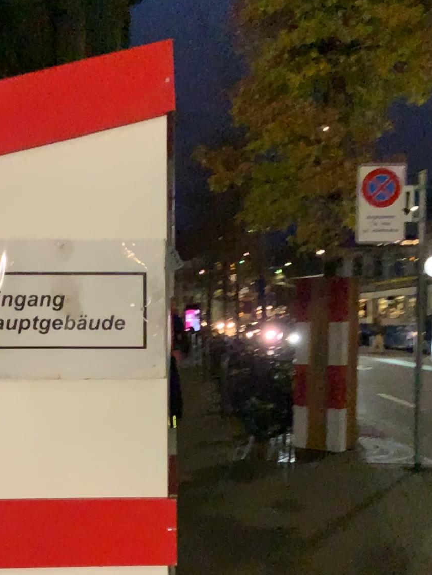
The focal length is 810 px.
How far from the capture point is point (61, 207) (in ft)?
5.68

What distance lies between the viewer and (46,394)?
1.72 meters

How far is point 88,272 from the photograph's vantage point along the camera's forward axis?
66.9 inches

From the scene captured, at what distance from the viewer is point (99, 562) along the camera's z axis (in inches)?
66.1

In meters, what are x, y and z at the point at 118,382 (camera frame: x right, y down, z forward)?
(-0.21, 0.21, 1.73)

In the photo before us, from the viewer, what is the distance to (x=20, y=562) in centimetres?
167

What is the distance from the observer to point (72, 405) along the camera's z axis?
67.7 inches

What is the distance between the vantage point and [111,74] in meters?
1.73

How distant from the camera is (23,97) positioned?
1708 mm

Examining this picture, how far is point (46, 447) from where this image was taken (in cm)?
171
